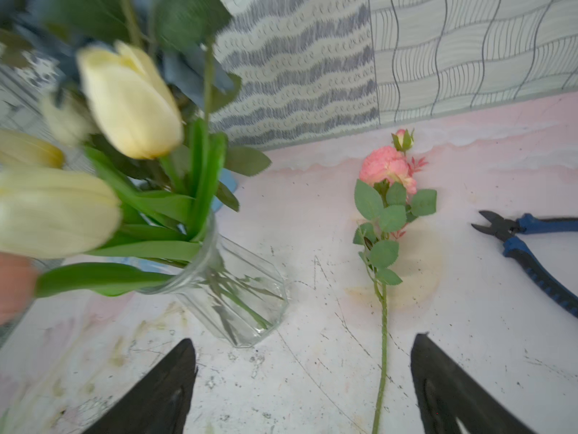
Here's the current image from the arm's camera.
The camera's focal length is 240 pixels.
In this image, the depth of the surface at [267, 238] is roughly 17.1 in.
The camera depth at the surface at [266, 93] is 20.0 in.
The range from the camera to the surface at [471, 333] is 10.0 in.
